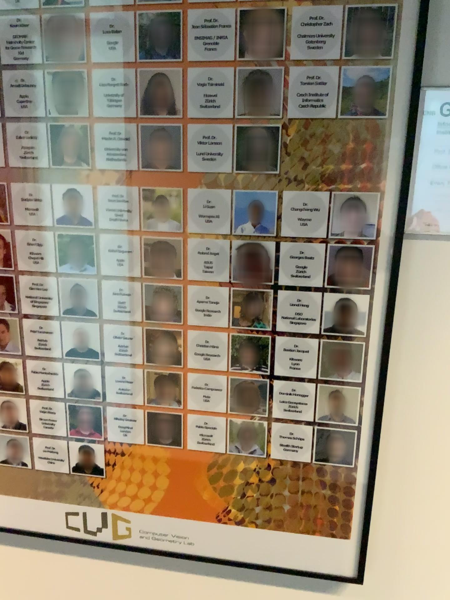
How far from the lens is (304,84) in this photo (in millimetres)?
738

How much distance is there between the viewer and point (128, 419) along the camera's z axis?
3.05ft

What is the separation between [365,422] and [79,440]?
0.53 m

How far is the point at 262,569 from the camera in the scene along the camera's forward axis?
0.98 m

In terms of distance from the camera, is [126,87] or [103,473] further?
[103,473]

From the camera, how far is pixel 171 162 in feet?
2.61

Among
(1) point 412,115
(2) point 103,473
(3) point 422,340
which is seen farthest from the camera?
(2) point 103,473

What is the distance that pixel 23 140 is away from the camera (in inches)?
32.8

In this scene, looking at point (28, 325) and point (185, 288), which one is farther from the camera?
point (28, 325)

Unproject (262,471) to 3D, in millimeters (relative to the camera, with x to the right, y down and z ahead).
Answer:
(70, 321, 908)

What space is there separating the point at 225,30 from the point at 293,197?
0.86 ft

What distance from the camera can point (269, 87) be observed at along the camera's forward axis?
2.45 ft

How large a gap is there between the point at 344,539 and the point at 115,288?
24.1 inches

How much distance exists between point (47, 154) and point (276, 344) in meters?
0.49

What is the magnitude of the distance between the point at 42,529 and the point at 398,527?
70cm

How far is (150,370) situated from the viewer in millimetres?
896

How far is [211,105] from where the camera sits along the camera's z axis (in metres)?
0.76

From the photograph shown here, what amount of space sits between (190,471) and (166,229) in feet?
1.47

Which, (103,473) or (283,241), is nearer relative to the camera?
(283,241)

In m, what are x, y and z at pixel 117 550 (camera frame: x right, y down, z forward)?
(-0.22, 0.53, 1.04)

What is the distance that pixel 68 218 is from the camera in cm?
85

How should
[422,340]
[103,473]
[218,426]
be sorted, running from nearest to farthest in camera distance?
1. [422,340]
2. [218,426]
3. [103,473]

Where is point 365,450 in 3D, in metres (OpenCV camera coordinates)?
(0.25, 0.27, 0.87)
